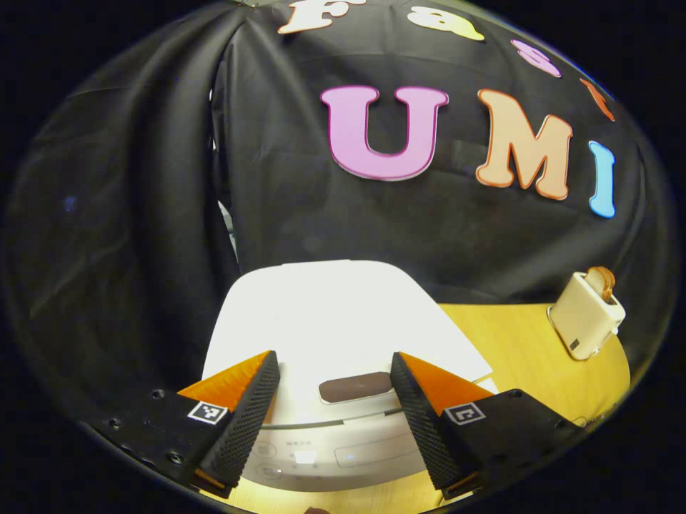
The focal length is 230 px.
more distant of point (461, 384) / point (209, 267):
point (209, 267)
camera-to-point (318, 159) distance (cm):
58
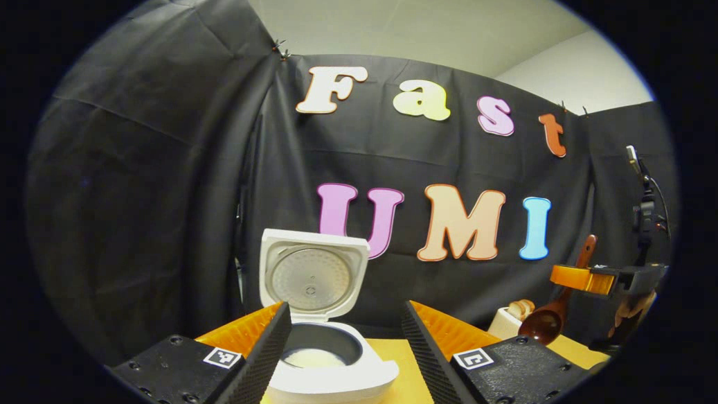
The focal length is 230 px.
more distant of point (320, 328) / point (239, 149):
point (239, 149)
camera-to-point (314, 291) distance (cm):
48
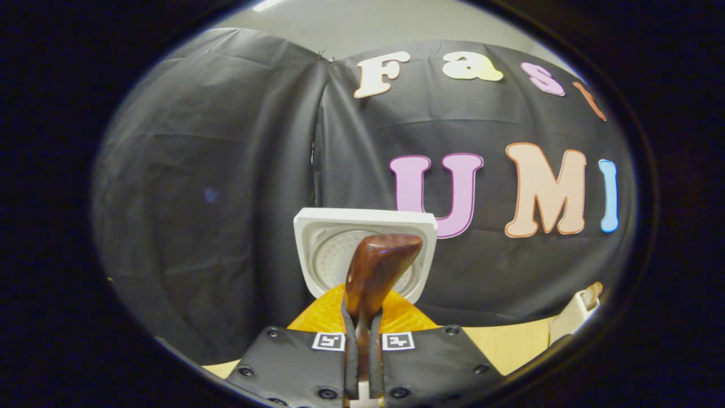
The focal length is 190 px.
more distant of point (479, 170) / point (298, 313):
point (298, 313)
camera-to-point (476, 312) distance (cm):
48
